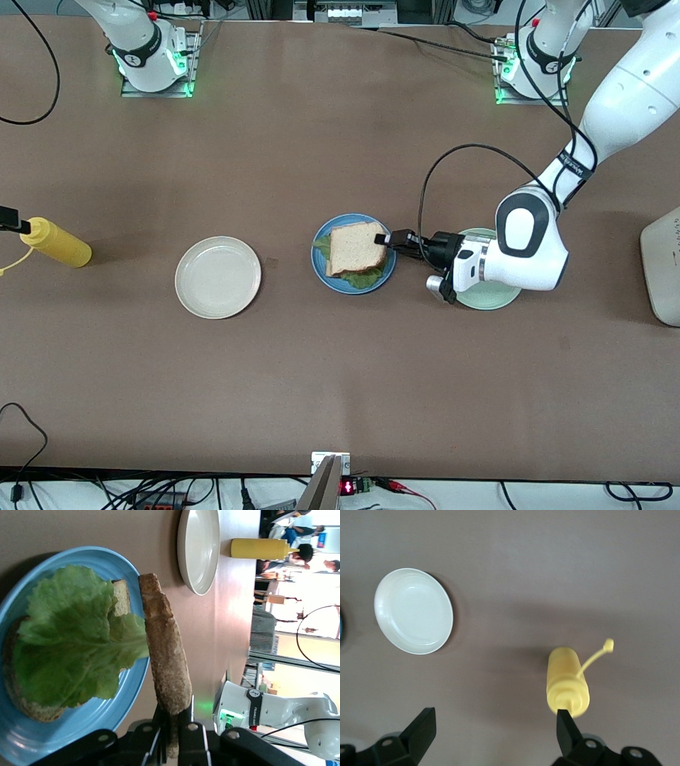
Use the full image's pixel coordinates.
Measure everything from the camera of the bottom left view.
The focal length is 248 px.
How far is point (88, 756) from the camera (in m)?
0.098
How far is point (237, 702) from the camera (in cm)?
87.6
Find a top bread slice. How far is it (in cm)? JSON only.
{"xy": [166, 656], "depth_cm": 12.7}
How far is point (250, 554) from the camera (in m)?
0.792
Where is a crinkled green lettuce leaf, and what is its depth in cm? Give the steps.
Location: (75, 635)
Edge pixels: (60, 568), (91, 698)
Apparent size = √((91 - 60)² + (698 - 568)²) = 134 px
True size ≈ 11.9 cm
Distance from the camera = focal length · true size / apparent size = 248 · 11.9 / 134 = 22.0 cm
